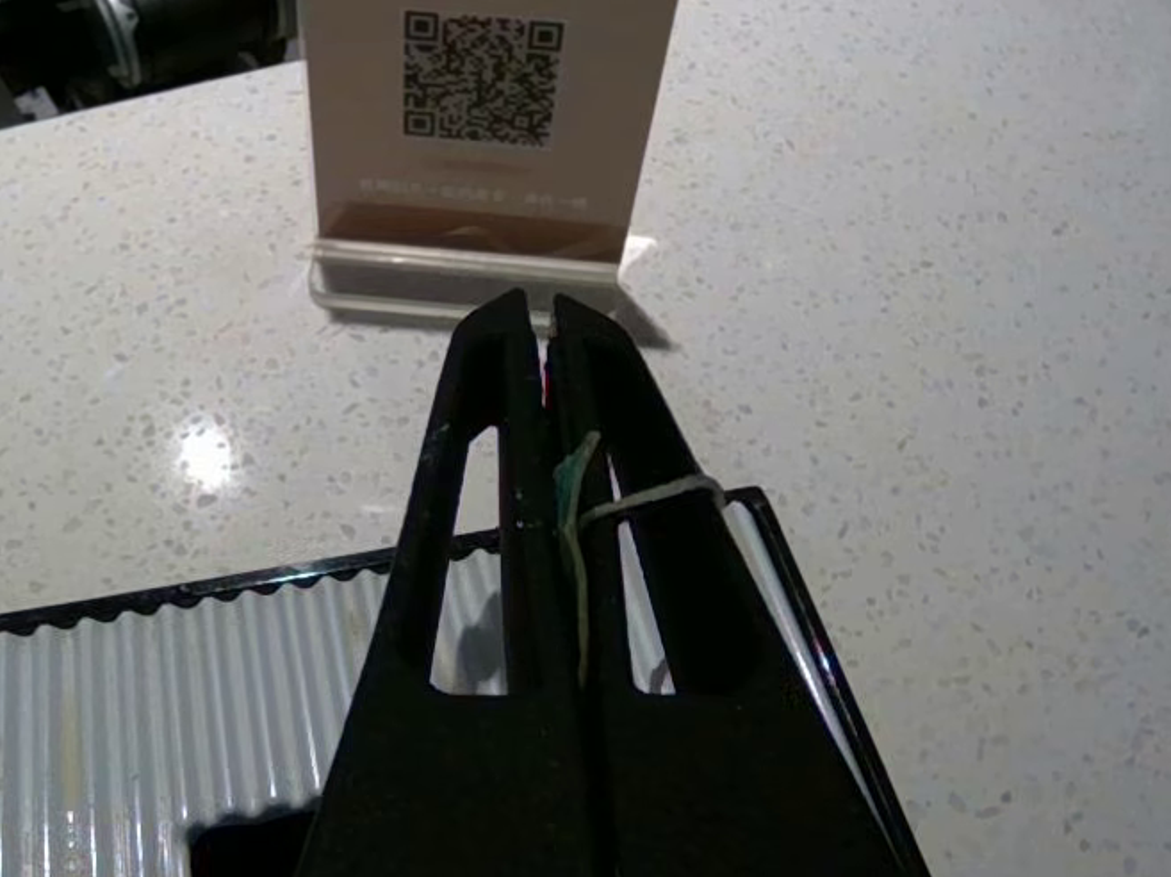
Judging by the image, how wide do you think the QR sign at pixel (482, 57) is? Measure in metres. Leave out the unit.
0.043

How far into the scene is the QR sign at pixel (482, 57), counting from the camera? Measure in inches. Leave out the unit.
12.7

